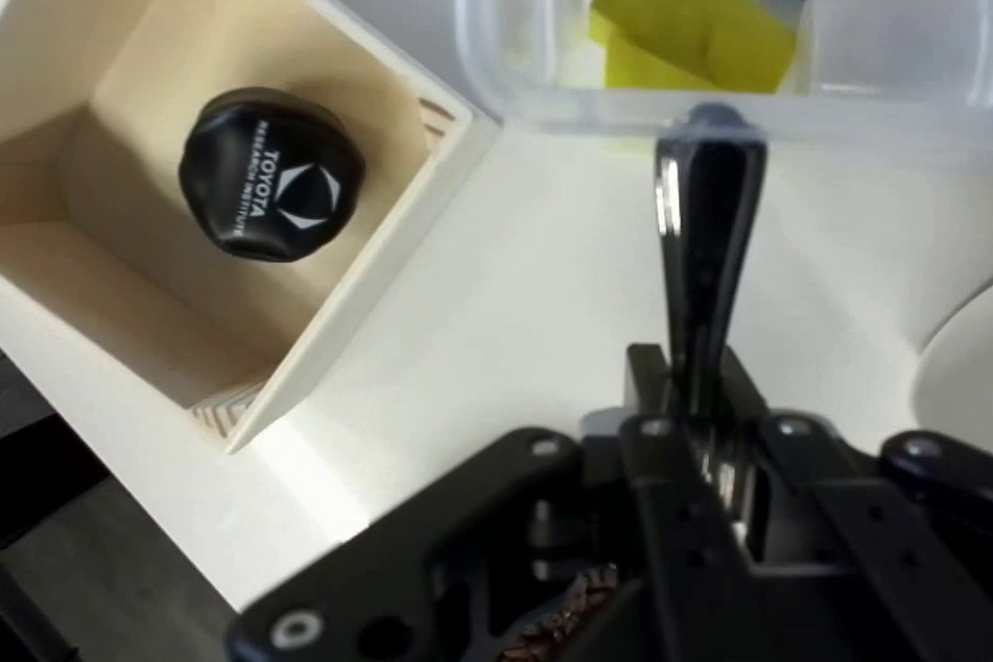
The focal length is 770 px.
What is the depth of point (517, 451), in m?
0.118
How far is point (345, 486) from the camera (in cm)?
30.6
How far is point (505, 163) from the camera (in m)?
0.280
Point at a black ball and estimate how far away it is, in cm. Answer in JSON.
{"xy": [270, 175], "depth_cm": 23.4}
